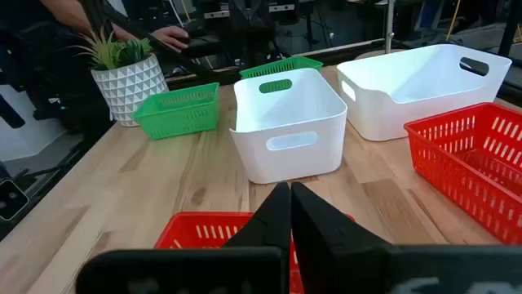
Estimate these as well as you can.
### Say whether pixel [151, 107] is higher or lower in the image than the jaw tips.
higher

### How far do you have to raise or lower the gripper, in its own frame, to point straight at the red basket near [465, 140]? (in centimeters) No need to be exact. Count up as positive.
-5

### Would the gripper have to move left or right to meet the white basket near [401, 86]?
right

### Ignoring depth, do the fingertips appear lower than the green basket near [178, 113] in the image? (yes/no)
yes

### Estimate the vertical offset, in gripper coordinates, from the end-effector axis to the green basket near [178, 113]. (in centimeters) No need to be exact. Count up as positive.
-5

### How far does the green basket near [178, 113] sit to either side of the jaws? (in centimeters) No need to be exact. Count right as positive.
-16

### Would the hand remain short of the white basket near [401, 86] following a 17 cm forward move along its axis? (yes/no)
yes

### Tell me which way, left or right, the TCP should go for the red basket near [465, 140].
right

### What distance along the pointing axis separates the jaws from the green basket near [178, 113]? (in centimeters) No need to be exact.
34

